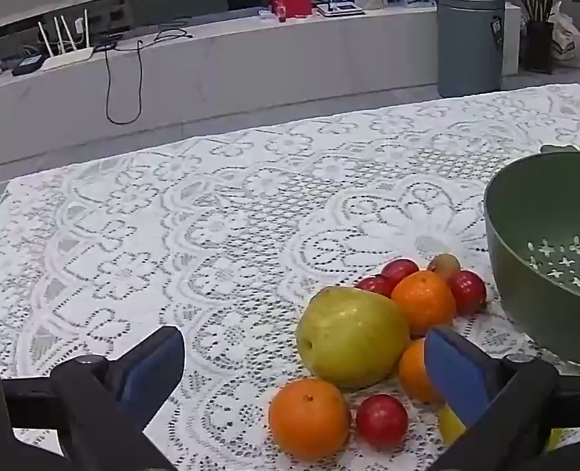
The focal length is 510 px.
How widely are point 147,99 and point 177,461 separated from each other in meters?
1.633

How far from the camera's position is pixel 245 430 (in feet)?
0.973

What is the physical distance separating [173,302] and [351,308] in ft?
0.552

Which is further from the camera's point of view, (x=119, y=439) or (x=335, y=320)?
(x=335, y=320)

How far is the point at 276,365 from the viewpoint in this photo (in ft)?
1.111

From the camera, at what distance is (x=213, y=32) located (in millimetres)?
1702

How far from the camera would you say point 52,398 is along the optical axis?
0.290 ft

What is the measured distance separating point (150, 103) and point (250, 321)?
5.039ft

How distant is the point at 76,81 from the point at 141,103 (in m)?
0.253

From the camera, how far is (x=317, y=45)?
1.746m

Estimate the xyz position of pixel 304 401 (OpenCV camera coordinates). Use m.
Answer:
(0.008, 0.091, 0.269)

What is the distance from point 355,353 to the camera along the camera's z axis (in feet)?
0.936

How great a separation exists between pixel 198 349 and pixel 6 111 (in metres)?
1.687

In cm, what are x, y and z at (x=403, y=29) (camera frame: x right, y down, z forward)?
(42.4, -77.1, 176.2)

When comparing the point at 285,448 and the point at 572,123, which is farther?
the point at 572,123

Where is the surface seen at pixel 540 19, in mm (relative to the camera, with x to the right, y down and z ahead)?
(1101, -945, 1895)

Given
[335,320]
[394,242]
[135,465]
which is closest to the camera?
[135,465]

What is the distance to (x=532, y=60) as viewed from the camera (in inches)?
77.51

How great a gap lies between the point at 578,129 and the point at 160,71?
4.747 ft

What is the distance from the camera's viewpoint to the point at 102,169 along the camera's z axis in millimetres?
622

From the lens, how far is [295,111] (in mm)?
1809

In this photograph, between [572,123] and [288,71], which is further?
[288,71]

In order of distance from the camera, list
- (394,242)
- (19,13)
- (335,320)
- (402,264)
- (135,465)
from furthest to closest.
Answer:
(19,13) → (394,242) → (402,264) → (335,320) → (135,465)
